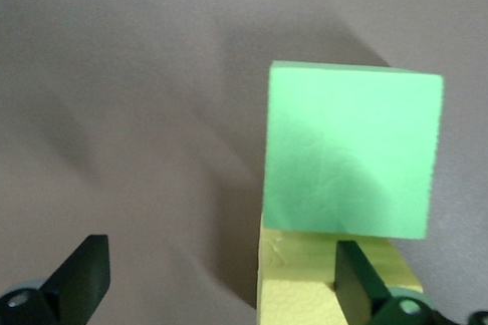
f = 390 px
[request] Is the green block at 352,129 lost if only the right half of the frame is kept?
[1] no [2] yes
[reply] [1] no
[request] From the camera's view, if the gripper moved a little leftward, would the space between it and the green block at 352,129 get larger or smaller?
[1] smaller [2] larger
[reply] [2] larger
